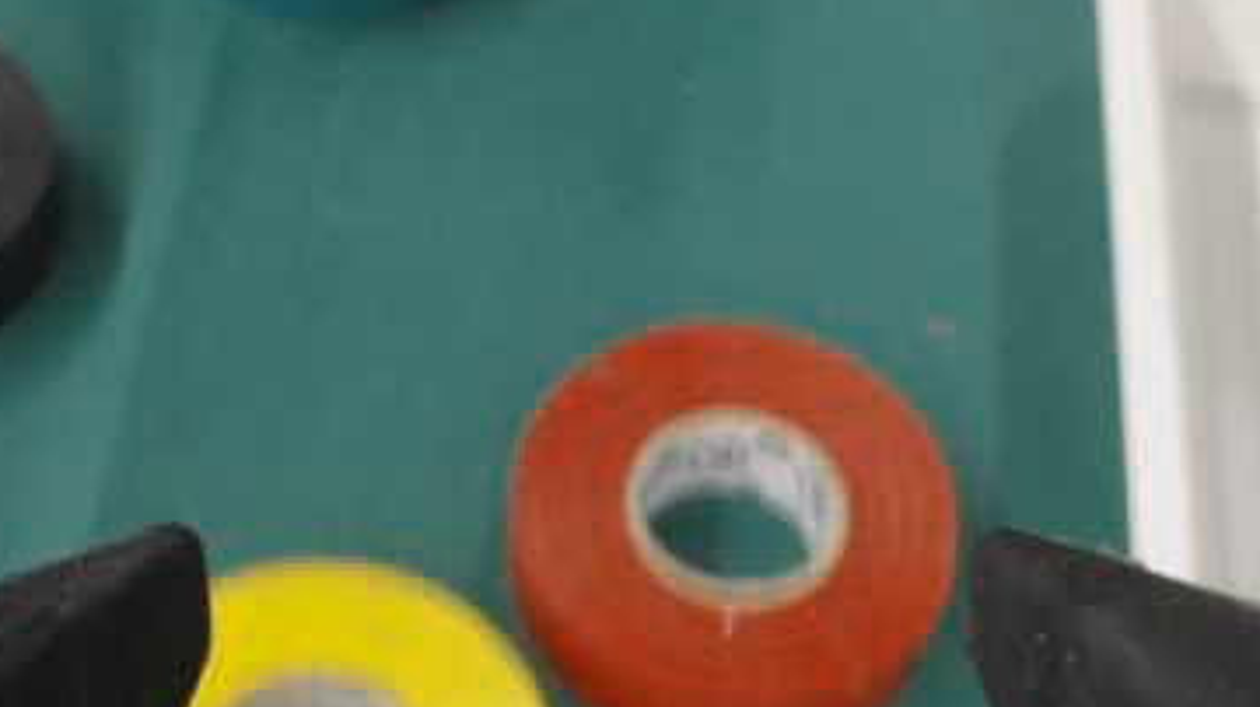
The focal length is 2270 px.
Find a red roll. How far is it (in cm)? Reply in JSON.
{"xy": [712, 666], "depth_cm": 34.5}
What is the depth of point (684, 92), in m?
0.431
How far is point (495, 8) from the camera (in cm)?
43.8
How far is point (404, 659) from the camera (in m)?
0.341
